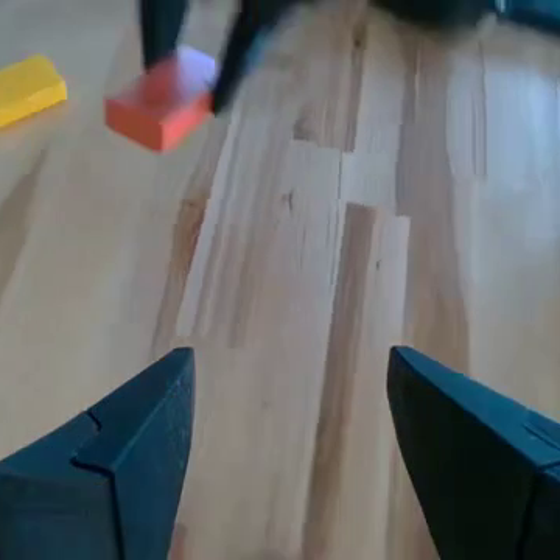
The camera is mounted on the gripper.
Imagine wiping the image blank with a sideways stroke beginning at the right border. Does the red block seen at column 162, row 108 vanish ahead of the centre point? No
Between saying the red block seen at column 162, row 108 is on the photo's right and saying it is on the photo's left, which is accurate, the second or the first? The second
